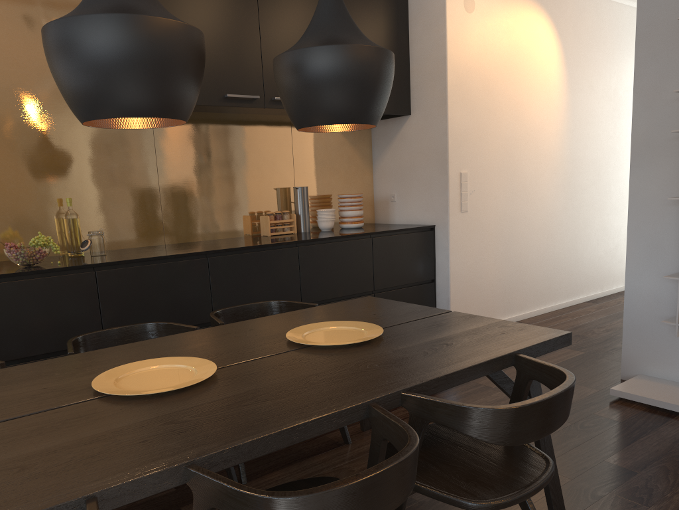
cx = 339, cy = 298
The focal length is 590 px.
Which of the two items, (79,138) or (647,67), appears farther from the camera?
(79,138)

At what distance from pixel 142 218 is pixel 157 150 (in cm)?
46

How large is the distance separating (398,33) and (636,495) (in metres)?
3.52

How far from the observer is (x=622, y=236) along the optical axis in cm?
602

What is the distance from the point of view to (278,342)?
2.10m

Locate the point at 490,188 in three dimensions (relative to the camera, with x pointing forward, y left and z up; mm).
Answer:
(4645, -1195, 872)

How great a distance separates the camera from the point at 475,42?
14.2 ft

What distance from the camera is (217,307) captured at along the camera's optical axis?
3.47m

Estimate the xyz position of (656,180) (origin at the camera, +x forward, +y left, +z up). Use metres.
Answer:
(3.18, -1.72, 0.64)

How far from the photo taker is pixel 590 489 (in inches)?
90.6

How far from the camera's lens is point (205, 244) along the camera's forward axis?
3.79 metres

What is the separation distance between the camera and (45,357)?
295 centimetres

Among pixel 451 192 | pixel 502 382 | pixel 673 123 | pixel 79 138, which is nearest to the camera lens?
pixel 502 382

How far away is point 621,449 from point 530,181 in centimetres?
288

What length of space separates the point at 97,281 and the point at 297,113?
1.66 m

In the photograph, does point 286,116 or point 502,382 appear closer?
point 502,382

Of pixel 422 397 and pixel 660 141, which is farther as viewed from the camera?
pixel 660 141

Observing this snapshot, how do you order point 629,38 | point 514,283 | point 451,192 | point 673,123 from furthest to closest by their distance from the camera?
point 629,38
point 514,283
point 451,192
point 673,123

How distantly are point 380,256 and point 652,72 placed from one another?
1970mm

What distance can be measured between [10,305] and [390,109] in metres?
2.91

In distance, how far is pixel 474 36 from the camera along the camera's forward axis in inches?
170

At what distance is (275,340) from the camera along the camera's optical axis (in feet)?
6.96

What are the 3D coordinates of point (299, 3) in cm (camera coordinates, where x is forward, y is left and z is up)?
(382, 26, 192)
